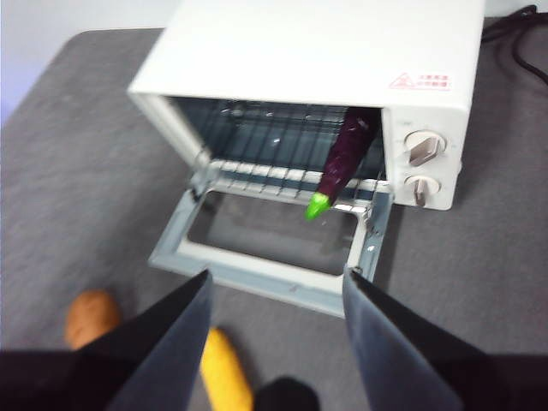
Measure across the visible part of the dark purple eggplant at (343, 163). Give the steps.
True size ≈ 3.5 cm
Opposite edges: (327, 157), (356, 169)
Size in pixels = √((356 - 327)² + (169 - 157)²) = 31 px
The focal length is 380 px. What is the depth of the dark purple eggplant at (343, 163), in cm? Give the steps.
Depth = focal length × true size / size in pixels = 380 × 3.5 / 31 = 42.9 cm
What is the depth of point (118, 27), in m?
0.90
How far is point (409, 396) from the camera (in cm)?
8.7
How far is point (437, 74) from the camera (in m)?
0.33
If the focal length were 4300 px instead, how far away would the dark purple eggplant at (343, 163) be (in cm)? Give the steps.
Depth = focal length × true size / size in pixels = 4300 × 3.5 / 31 = 485.5 cm
